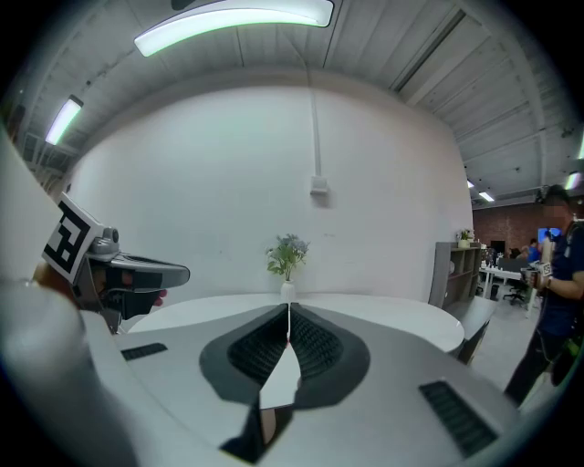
What distance separates the point at (347, 166) from the camera? Report lengths in inches. Reply in plain English.
Roughly 28.4 in.
How far from the camera would you say the point at (356, 119) is? Report lengths in inches. Reply in plain English.
About 28.6 in.
How far away from the viewer does the point at (255, 294) sit? Report lengths in inches. Reply in plain English.
I'd estimate 26.4 in.
So how far away from us is the point at (338, 240) in this picture? Report lengths in inches. Reply in plain English.
Somewhere near 28.2 in.
